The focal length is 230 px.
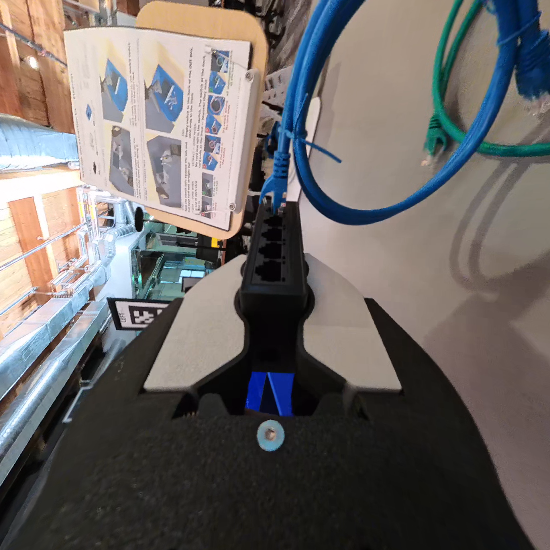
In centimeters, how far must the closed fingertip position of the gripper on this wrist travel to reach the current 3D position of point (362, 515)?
11.7

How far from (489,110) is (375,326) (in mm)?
122

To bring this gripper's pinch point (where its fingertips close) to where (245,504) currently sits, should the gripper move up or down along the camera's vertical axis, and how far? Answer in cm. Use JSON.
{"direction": "down", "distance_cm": 5.0}

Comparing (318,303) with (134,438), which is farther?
(318,303)

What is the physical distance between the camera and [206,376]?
2.54 inches

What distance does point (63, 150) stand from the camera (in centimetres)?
284.6

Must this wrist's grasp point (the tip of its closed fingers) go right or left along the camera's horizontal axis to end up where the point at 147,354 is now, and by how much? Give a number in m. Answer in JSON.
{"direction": "left", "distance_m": 0.038}

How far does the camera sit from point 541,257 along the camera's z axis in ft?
0.409

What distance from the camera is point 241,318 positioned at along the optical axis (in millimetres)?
85

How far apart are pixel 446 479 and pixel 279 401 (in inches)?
7.36

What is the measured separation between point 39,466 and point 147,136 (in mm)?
5535

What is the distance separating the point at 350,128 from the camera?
0.311 meters

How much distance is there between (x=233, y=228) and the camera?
0.456 meters

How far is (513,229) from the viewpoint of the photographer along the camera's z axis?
0.137 meters

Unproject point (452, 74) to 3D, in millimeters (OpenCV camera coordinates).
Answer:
(139, -157, 180)

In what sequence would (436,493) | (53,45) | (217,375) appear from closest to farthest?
(436,493), (217,375), (53,45)

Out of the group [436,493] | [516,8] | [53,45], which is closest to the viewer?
[436,493]

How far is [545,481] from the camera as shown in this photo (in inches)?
4.62

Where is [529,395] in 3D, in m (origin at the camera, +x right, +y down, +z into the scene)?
(0.138, 0.065, 0.126)

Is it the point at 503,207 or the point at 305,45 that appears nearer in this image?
the point at 305,45

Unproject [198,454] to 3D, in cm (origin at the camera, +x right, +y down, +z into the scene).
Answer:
(-1.5, 3.6, 4.6)

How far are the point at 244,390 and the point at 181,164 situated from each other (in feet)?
1.513

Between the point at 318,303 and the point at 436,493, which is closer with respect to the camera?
the point at 436,493

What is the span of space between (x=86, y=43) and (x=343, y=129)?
0.514 meters

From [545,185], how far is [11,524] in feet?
18.010

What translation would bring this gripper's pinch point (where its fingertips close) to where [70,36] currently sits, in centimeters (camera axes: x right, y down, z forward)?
(-39.6, -45.4, 30.5)

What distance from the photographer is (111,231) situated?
15.327ft
